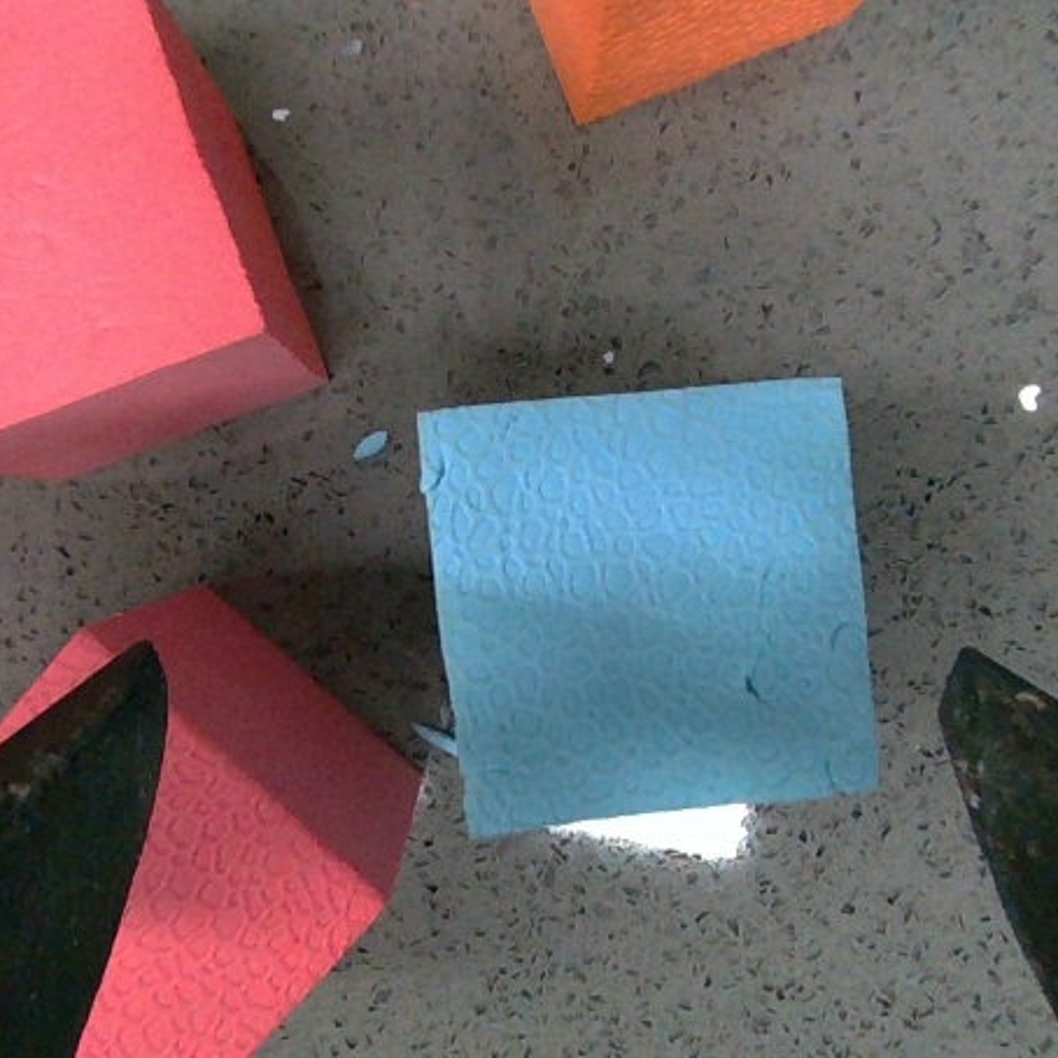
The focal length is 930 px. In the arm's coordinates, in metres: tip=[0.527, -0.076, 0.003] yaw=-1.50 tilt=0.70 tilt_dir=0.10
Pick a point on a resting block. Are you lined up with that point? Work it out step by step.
Resting block: at (22, 182)
Going straight down, the gripper lands at: (524, 702)
Gap right in the picture ≈ -0.070 m
Gap up in the picture ≈ 0.069 m
Picture right, in the arm's axes = (cos(yaw), sin(yaw)) = (cos(-1.50), sin(-1.50)) = (0.071, -0.997)
Picture up, in the arm's axes = (-sin(yaw), cos(yaw)) = (0.997, 0.071)
Move = gap right · picture right + gap up · picture up = -0.070 · (0.071, -0.997) + 0.069 · (0.997, 0.071) = (0.064, 0.075) m
Goal = tip + move = (0.527, -0.076) + (0.064, 0.075) = (0.591, -0.001) m
Distance to move = √(0.064² + 0.075²) = 0.099 m
Lined up (within 0.02 m)? 0.099 ≥ 0.02, so no
